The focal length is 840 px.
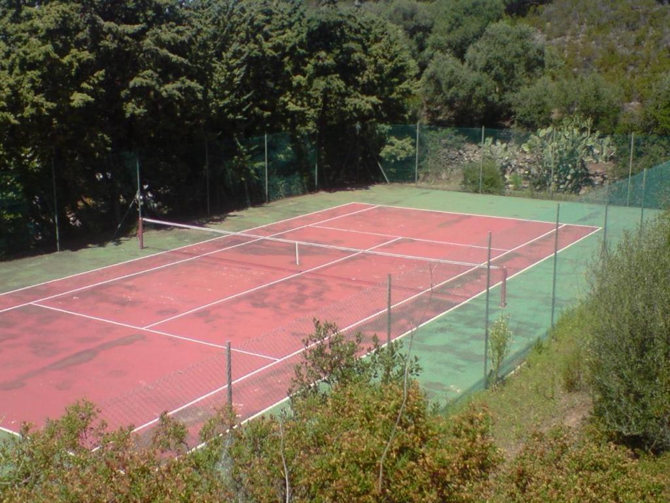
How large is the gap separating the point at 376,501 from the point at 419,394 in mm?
1020

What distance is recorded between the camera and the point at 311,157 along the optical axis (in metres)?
32.2

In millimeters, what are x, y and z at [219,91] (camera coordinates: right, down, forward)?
(-3827, -5302, 27688)

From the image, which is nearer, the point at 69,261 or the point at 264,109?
the point at 69,261

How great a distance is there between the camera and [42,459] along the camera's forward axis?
5.43 metres

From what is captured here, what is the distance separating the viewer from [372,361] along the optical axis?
26.2ft

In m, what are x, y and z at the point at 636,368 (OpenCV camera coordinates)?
(3.59, 1.39, 9.95)

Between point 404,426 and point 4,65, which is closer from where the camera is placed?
point 404,426

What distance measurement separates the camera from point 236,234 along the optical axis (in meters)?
22.6

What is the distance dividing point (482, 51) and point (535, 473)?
38.1 metres

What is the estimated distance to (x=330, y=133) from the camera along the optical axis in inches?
1302

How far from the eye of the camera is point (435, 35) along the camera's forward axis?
49812 millimetres

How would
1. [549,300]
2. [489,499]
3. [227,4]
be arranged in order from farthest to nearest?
[227,4] > [549,300] > [489,499]

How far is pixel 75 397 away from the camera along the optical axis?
41.4 feet

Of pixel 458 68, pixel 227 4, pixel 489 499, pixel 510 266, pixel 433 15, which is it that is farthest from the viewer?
pixel 433 15

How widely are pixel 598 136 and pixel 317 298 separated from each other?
65.1 ft

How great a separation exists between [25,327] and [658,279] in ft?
37.8

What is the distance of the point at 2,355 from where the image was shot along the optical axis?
14.5m

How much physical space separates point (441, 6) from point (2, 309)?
41.8 m

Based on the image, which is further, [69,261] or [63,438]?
[69,261]

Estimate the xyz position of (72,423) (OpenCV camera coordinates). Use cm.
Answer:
(-187, 122, 596)

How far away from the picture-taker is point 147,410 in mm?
11844

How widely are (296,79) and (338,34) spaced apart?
8.87 feet
